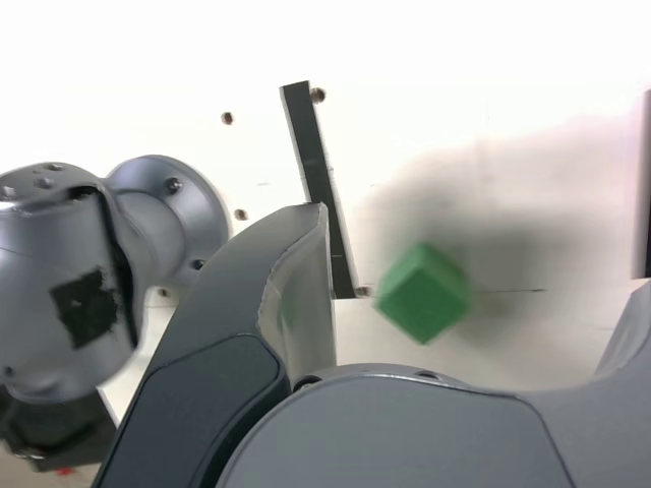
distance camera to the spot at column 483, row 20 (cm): 20.2
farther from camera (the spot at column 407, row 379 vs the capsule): can't see any capsule
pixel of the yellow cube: yellow cube not visible
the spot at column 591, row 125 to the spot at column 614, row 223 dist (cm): 5.8
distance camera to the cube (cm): 22.7
